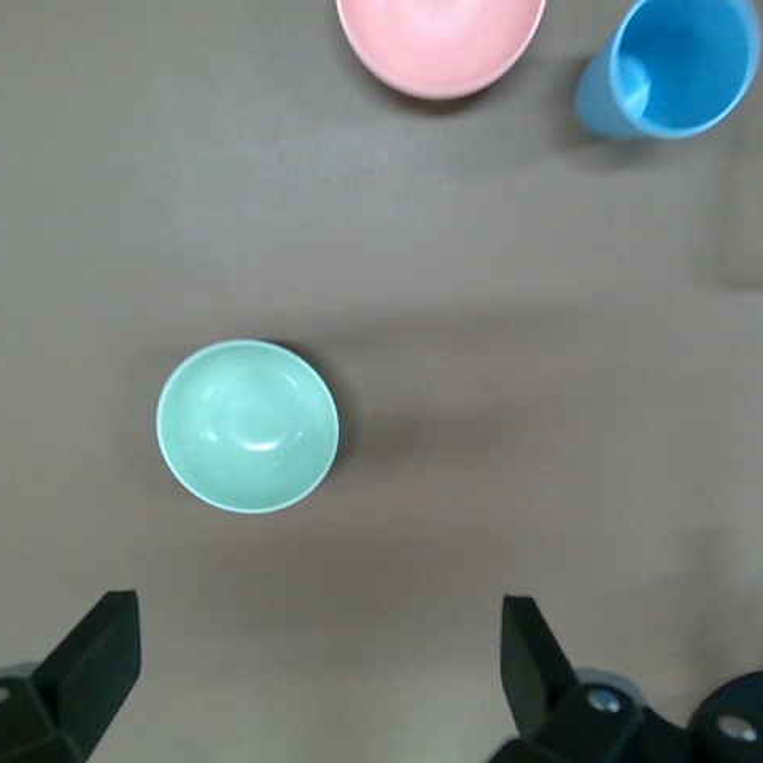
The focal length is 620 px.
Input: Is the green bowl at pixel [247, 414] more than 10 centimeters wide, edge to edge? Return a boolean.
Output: True
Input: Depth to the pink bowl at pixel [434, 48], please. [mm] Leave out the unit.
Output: 429
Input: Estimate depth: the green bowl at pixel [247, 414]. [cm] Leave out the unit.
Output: 50.1
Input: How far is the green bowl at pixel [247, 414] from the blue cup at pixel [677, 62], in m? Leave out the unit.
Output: 0.399
